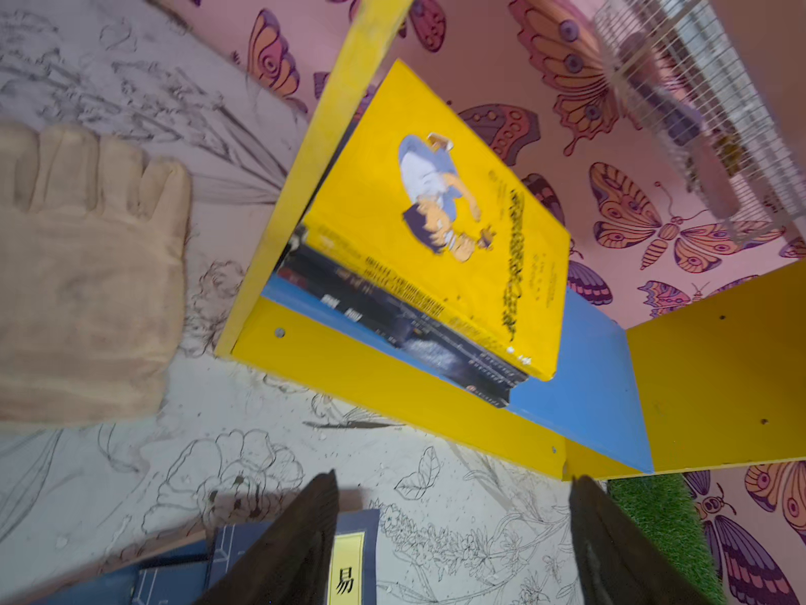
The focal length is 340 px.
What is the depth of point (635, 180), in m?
0.565
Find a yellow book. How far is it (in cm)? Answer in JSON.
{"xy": [422, 213], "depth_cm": 22.9}
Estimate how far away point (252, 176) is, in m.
0.411
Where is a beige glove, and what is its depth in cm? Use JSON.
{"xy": [82, 222], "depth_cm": 28.4}
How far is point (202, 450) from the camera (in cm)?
28.3
